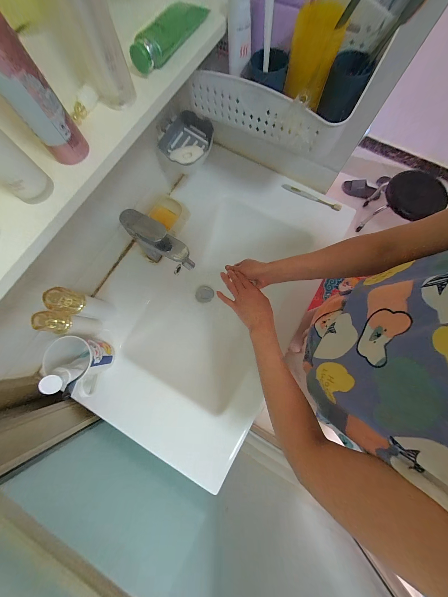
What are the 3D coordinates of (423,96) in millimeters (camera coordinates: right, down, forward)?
(993, -1007, 1029)

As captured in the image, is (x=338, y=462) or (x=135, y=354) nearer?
(x=338, y=462)

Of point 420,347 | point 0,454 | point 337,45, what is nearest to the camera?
point 420,347

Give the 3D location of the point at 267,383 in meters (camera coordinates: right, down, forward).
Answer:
(0.073, 0.144, 0.349)

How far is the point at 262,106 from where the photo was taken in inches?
14.76

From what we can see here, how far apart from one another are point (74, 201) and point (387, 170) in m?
1.847

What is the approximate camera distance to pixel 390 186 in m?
1.302

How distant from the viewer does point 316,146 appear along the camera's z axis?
0.397 m

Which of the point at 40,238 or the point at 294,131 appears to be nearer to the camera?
the point at 40,238

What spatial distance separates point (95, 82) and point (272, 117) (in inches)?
11.27

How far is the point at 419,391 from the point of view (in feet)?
0.668

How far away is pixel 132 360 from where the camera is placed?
1.704 ft

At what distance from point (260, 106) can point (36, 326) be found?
1.846 ft

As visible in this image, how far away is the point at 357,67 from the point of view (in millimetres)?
338

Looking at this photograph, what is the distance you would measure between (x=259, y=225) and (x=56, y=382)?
2.042ft

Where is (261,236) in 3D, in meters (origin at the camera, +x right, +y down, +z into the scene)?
(0.121, -0.201, 0.675)

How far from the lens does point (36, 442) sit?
35.5 cm

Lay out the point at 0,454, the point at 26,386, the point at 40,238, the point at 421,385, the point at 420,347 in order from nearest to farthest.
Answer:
the point at 421,385
the point at 420,347
the point at 40,238
the point at 0,454
the point at 26,386

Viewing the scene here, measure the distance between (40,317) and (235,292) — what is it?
0.368 meters

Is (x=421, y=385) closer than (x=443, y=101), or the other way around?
(x=421, y=385)

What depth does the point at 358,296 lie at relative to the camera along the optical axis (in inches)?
13.28

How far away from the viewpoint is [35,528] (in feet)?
0.843

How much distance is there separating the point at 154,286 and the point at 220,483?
52.9 cm
